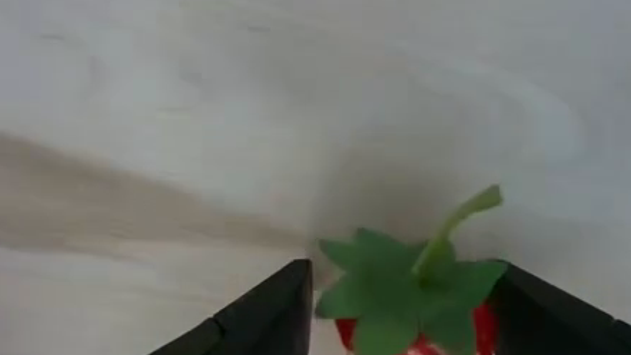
Q: Compared with the small knobbly red strawberry near (421,349), is the spot at (219,203) farther from the camera? Return a boolean.
A: true
Q: How far does the camera sit from the spot at (211,193), in centimeters? A rough figure will do. Spell it out.
A: twelve centimetres
Q: Work out how far the spot at (388,159) is from the camera's viewpoint. Measure in centimeters. A rough figure will do. Spell it out.
A: eleven centimetres
